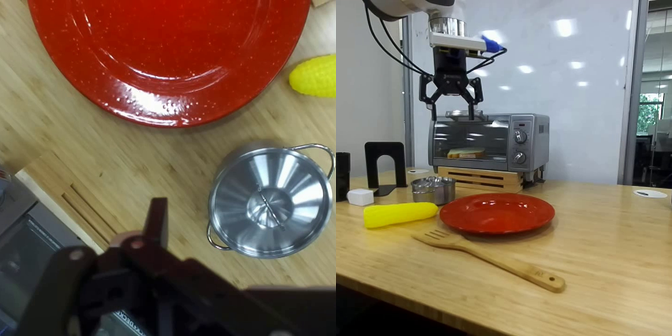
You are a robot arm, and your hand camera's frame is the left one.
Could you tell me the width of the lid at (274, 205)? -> 11.9 cm
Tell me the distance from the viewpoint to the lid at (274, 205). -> 33.1 cm
